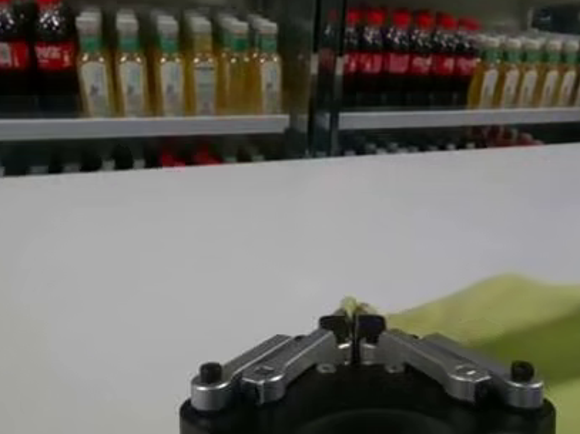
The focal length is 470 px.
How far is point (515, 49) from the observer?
4.013 feet

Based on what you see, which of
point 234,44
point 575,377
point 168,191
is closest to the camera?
point 575,377

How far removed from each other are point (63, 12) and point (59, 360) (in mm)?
850

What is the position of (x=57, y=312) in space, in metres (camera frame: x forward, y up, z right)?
(0.308, -0.060, -0.146)

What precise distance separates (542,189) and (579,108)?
1015mm

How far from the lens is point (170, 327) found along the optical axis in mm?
300

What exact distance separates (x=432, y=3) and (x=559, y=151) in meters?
0.916

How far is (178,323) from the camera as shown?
0.999 feet

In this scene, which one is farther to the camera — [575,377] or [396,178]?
[396,178]

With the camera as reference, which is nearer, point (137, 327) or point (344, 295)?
point (137, 327)

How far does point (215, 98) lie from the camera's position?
1.034 metres

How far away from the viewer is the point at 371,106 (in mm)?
1168

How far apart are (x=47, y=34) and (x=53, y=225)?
645 mm

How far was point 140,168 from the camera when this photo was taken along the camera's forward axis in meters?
1.144

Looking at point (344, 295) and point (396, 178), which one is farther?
point (396, 178)

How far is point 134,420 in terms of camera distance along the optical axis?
0.237 meters

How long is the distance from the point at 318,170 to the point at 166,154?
64.4 cm

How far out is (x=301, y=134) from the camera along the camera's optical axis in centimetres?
104.5

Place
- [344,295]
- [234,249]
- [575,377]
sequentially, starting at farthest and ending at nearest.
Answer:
[234,249] > [344,295] > [575,377]

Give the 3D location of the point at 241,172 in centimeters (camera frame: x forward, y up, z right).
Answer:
(54.2, 5.1, -5.4)

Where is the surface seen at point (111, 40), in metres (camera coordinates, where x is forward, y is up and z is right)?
(0.955, 0.353, -0.354)

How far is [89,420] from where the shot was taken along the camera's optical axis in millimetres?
237

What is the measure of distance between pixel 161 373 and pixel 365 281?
16.2 centimetres
